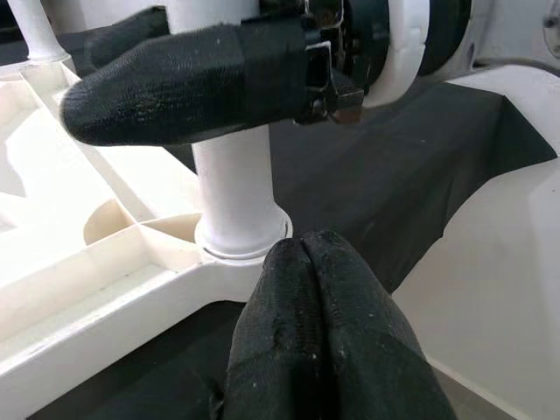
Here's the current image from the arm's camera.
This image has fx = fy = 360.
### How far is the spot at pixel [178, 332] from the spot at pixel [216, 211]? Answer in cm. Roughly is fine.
approx 7 cm

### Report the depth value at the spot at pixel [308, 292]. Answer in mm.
68 mm or so.

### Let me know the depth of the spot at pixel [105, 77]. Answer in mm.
Roughly 86 mm from the viewpoint.

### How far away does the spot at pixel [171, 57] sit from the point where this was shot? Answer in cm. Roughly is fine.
Looks like 9 cm.

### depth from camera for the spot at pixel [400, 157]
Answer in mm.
Roughly 319 mm from the viewpoint.

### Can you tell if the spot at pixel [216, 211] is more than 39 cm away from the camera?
No.

